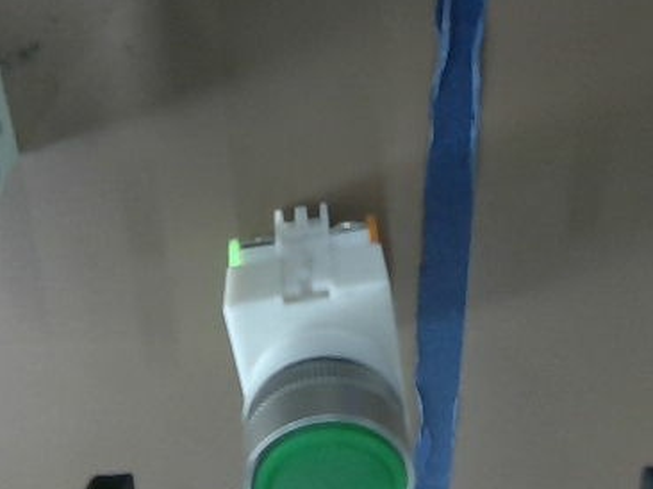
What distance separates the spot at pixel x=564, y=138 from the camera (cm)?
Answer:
Around 17.0 centimetres
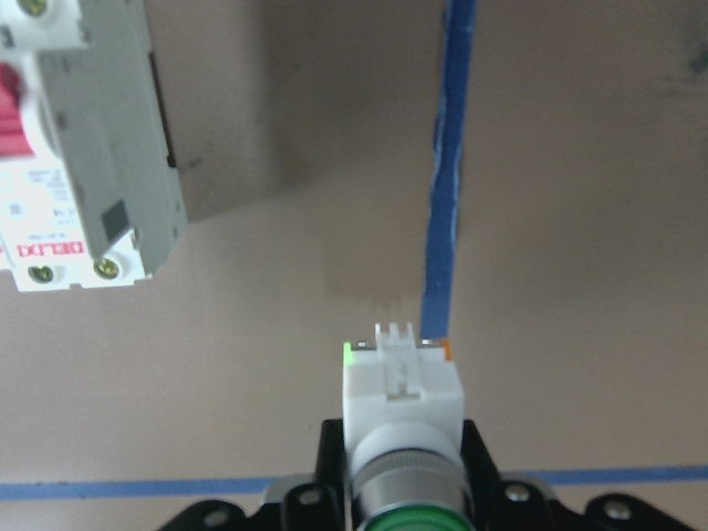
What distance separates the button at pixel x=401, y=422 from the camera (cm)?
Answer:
Around 12.9 centimetres
